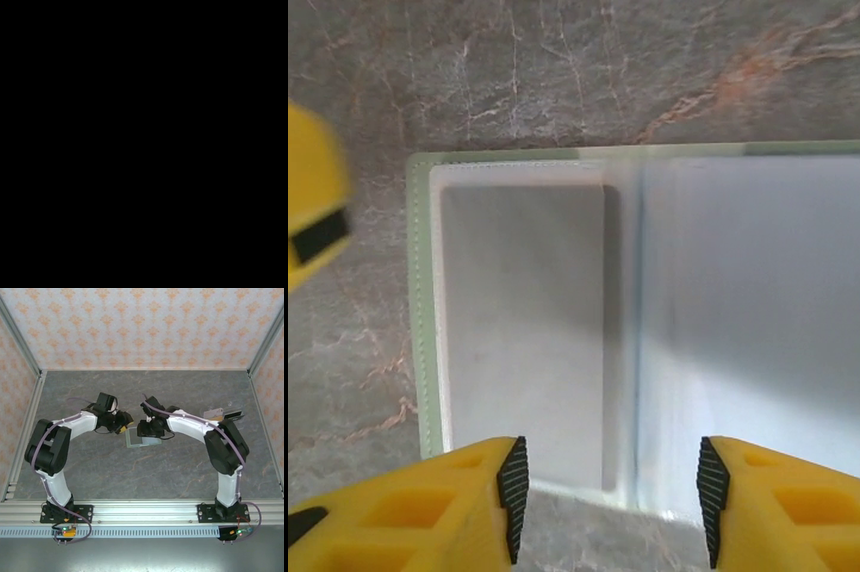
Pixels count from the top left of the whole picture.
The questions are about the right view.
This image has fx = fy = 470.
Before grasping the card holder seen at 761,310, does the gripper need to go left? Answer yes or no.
No
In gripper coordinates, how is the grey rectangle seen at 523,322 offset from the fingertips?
1.1 inches left, 0.0 inches up, 2.1 inches forward
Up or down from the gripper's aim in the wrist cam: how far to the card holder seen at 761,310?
0.7 inches up
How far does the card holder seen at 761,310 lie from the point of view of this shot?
4.4 inches
